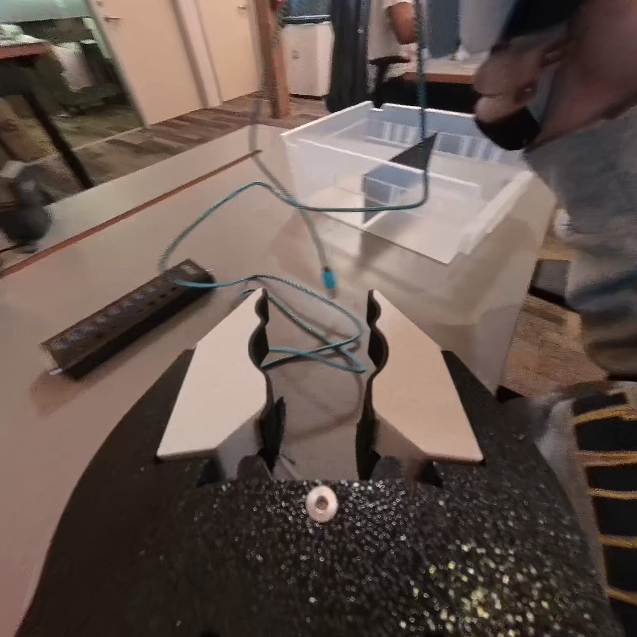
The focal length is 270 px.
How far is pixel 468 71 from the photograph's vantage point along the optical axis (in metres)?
1.277

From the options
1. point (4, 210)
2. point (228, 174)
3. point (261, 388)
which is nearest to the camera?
point (261, 388)

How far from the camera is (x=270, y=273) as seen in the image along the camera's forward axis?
343 millimetres

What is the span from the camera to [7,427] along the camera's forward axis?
0.748ft

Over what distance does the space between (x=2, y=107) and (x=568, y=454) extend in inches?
172.01

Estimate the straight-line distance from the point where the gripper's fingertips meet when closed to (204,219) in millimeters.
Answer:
373

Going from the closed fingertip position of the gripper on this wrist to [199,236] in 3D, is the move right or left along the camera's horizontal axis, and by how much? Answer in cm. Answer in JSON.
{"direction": "left", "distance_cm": 18.1}

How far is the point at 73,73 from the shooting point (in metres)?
3.323

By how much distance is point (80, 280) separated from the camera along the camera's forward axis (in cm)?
35.1

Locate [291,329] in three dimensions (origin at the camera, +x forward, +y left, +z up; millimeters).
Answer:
(283, 29, -12)

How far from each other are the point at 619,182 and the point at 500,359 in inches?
5.81

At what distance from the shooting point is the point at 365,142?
1.646 ft

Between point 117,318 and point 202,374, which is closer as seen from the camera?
point 202,374

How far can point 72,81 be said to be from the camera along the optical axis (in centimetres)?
341.1

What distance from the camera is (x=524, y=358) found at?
1.020 metres

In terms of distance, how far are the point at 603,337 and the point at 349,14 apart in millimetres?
2160

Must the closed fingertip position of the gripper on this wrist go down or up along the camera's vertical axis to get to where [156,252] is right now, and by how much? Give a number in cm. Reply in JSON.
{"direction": "up", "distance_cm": 7.9}

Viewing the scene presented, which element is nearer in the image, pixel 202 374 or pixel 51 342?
pixel 202 374

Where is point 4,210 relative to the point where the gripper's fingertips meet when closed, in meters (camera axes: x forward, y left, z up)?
(0.230, 0.449, 0.139)

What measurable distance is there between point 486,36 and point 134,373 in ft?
1.124

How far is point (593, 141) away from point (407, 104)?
1.898 m

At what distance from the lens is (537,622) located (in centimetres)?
3.8

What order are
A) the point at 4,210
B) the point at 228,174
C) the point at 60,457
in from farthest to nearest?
the point at 228,174, the point at 4,210, the point at 60,457

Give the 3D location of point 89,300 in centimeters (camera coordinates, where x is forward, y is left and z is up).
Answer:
(32.7, 28.0, 2.3)

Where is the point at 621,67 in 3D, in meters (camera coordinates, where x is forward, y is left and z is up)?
(0.138, -0.156, 0.130)

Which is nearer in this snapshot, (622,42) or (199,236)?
(622,42)

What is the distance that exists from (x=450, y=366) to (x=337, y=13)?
232.1 cm
